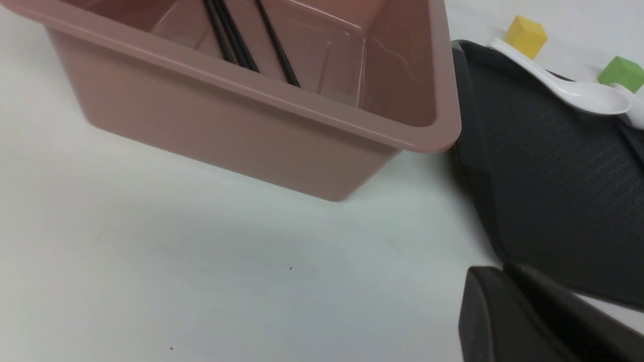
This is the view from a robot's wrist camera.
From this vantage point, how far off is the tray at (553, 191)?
Depth: 369mm.
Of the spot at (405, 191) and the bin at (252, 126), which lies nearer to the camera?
Pretty sure it's the bin at (252, 126).
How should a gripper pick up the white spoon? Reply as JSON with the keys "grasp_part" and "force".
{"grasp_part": "handle", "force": "gentle"}
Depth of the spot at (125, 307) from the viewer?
The spot at (125, 307) sits about 202mm away.
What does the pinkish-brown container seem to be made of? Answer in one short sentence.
It seems to be made of smooth, rigid plastic.
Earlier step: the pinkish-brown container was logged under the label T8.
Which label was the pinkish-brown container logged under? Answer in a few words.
Label T8
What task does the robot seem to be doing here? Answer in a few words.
Sorting small items into containers
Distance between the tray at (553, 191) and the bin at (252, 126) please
Best guess: 265mm.
